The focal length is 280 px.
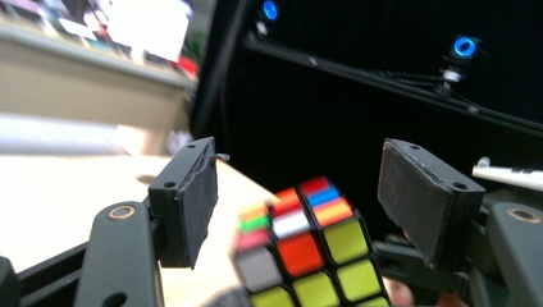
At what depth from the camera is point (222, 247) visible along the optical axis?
375mm

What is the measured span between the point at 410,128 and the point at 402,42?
0.373 m

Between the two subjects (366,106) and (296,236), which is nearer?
(296,236)

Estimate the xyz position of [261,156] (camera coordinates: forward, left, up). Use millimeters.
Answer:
(1487, 49, -18)

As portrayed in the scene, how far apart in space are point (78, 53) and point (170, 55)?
794 millimetres

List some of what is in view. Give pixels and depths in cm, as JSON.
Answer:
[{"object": "cube", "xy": [301, 256], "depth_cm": 11.9}]

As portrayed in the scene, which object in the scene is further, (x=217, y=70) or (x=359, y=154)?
(x=217, y=70)

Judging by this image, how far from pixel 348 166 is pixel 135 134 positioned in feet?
4.496

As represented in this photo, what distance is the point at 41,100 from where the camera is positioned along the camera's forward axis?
1.271 metres

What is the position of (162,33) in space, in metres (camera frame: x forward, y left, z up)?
(1.932, 0.762, 0.836)

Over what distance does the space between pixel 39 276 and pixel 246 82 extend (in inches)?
61.77

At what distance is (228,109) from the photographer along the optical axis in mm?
1573

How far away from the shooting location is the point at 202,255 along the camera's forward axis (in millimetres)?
344

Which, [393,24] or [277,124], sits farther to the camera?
[277,124]

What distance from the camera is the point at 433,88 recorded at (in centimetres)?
108.5

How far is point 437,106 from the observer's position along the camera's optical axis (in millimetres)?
1036

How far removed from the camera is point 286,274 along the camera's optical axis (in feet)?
0.394

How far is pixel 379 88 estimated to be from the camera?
116.0cm
